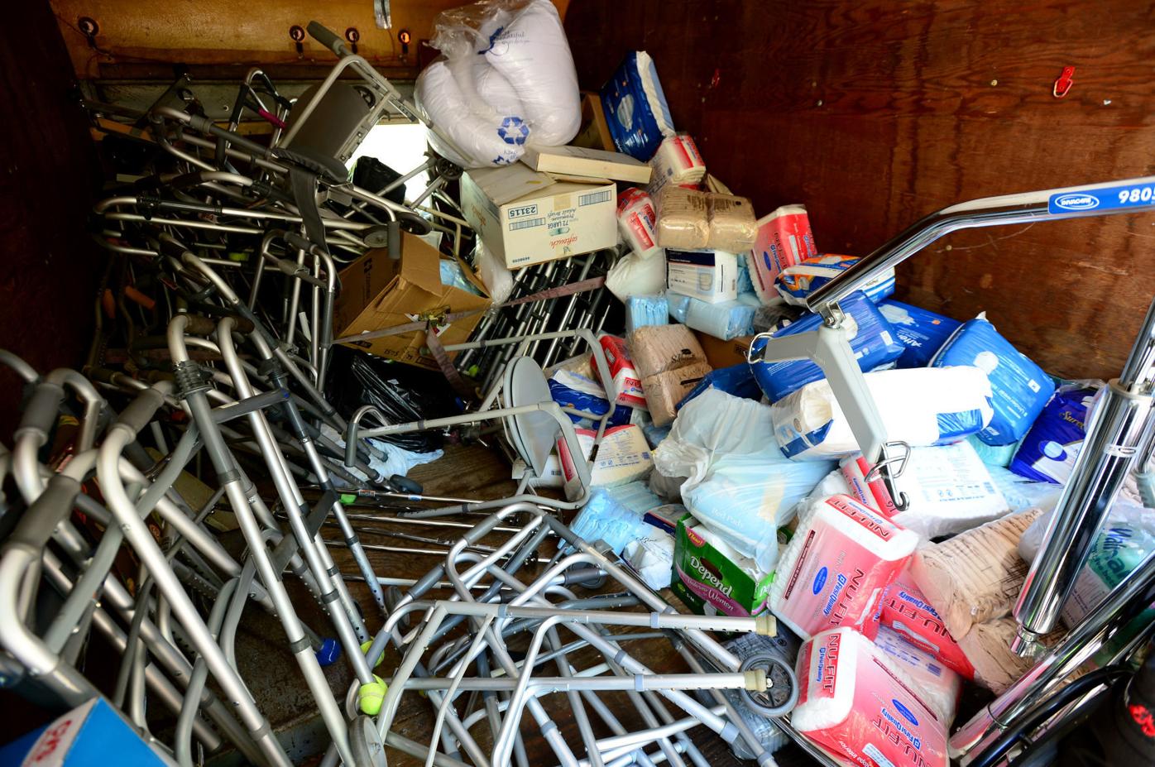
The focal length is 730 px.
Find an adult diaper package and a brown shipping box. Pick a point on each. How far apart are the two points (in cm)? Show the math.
Adult diaper package: at (895, 405), depth ≈ 131.4 cm
Brown shipping box: at (402, 302), depth ≈ 180.5 cm
Offset in the image plane ≈ 102.9 cm
Depth offset = 180.5 - 131.4 = 49.1 cm
Distance = √(offset in the image plane² + depth offset²) = √(102.9² + 49.1²) = 114.0 cm
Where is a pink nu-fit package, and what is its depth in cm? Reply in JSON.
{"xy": [839, 568], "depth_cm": 120.2}
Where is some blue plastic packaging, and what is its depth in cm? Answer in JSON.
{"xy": [807, 371], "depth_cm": 145.2}
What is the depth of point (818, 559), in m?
1.23
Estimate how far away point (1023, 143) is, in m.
1.37
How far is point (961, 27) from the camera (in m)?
1.44
